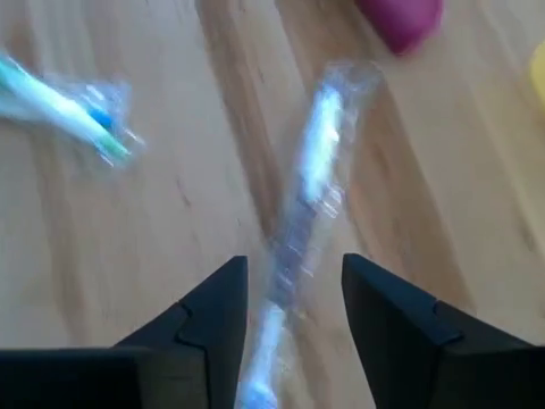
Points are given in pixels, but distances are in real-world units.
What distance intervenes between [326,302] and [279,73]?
4.76 inches

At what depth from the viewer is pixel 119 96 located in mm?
189

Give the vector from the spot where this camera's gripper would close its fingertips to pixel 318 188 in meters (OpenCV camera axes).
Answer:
(0.014, -0.026, 0.074)

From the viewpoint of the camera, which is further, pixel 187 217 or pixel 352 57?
pixel 352 57

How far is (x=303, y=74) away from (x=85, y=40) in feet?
0.392

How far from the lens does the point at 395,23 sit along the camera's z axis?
19.5cm

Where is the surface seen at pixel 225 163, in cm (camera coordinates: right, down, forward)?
(-2.4, -2.1, 18.5)

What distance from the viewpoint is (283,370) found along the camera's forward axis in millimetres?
166

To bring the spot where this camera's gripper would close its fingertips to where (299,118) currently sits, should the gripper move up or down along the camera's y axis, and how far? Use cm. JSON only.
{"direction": "up", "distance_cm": 6.3}

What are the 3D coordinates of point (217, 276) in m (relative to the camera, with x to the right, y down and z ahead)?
(-0.013, 0.017, 0.086)

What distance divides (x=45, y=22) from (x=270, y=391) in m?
0.223

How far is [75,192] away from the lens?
178 millimetres

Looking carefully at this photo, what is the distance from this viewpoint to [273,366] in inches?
6.53

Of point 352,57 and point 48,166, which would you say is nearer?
point 48,166

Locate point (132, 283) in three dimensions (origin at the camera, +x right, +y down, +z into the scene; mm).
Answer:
(-66, 37, 171)

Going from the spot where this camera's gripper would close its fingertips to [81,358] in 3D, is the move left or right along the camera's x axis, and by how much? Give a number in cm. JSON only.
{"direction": "left", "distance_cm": 2.6}

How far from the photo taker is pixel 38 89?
0.582 feet

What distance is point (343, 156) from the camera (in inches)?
7.44

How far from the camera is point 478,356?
0.161 ft

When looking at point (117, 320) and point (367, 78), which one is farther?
point (367, 78)

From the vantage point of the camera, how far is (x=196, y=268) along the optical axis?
174 mm

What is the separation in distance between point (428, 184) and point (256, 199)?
0.290 ft

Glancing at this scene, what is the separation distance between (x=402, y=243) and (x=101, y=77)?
0.177 m

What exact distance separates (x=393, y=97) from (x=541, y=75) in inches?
3.05

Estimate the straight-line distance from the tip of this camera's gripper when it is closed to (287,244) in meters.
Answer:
0.066
